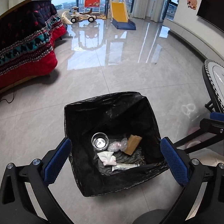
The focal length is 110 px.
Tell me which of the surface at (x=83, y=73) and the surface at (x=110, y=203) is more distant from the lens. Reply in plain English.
My answer is the surface at (x=83, y=73).
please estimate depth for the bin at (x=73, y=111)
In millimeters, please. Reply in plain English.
Close to 414 millimeters.
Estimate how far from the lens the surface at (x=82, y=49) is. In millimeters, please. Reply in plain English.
It's about 1006 millimeters away.
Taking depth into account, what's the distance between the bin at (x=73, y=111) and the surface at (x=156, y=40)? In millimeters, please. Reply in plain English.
It's about 1687 millimeters.
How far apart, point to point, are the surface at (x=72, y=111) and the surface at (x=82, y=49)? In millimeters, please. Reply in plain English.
About 903 millimeters.
